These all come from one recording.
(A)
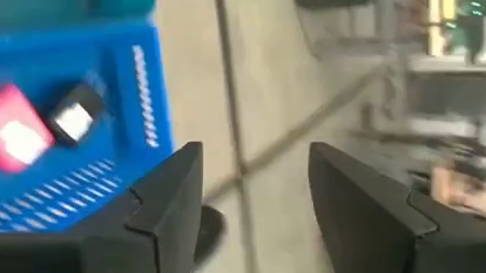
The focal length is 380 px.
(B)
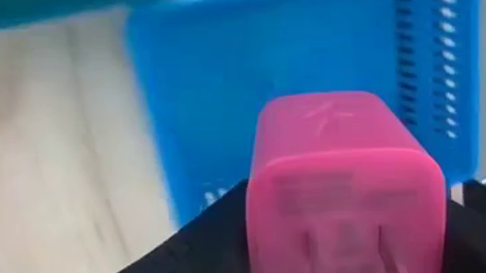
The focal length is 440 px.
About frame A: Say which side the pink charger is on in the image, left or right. left
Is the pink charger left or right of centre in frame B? right
